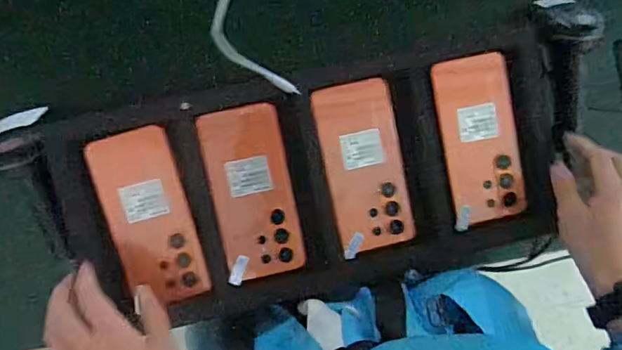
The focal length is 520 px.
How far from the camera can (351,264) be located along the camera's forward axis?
0.527 metres

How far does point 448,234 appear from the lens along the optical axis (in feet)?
1.778

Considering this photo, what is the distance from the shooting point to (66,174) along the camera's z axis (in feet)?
1.639

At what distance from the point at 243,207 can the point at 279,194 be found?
3.8 cm

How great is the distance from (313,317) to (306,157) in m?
0.155

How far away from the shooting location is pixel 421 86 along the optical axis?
0.525 meters

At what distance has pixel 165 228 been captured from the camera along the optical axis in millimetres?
501

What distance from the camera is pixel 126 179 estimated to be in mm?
489

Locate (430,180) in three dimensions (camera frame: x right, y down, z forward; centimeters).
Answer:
(12.5, 0.6, 54.2)

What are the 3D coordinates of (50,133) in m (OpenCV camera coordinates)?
(-0.247, -0.040, 0.490)

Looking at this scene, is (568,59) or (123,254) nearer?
(123,254)

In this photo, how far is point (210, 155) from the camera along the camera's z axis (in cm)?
50.2

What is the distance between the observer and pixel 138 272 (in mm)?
502

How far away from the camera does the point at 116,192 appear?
0.491m

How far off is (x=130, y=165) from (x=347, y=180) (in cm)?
21.1

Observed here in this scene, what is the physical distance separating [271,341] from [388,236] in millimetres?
156

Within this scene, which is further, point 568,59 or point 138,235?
point 568,59

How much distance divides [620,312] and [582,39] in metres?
0.276

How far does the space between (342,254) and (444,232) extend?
110 mm

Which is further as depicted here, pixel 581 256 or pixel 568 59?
pixel 568 59

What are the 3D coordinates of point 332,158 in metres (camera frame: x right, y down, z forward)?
(0.021, -0.017, 0.519)
